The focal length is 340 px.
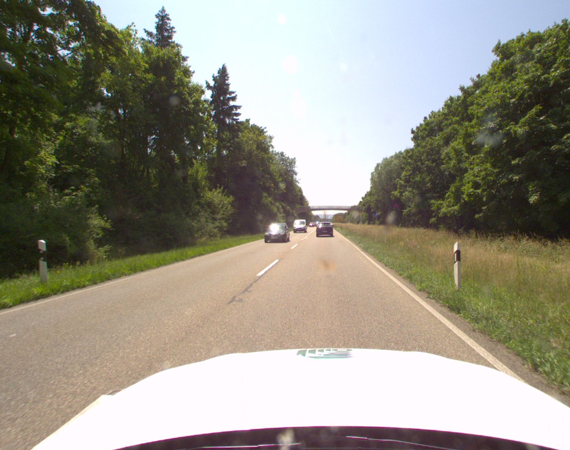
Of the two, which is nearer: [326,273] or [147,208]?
[326,273]

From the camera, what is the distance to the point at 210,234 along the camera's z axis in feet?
103

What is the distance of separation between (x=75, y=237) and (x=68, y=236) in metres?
0.25

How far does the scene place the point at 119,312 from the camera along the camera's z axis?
621 cm

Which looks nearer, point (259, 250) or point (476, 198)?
point (259, 250)

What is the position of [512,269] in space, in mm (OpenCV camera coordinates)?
(5926, 1159, 8296)

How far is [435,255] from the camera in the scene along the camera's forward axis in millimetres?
10966

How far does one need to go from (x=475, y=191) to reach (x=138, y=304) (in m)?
22.6

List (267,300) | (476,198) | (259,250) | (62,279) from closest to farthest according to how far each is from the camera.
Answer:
(267,300) < (62,279) < (259,250) < (476,198)

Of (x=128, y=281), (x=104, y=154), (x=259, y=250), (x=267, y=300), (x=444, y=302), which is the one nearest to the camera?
(x=444, y=302)

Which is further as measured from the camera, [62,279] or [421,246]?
[421,246]

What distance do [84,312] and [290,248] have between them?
1395cm

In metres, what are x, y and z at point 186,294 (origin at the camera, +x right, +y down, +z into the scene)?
(-2.10, 1.50, 7.71)

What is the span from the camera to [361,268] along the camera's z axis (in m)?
10.9

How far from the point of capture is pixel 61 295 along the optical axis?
26.0ft

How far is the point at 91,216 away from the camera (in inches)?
616

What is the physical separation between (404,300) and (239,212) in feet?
128

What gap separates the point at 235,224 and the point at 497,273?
32.3 m

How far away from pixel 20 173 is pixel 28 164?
6.88 ft

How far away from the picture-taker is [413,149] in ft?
141

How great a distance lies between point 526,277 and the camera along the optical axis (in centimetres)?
774

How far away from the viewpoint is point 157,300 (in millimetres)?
7192

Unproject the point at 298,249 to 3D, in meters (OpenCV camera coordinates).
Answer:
(0.90, 1.37, 19.63)
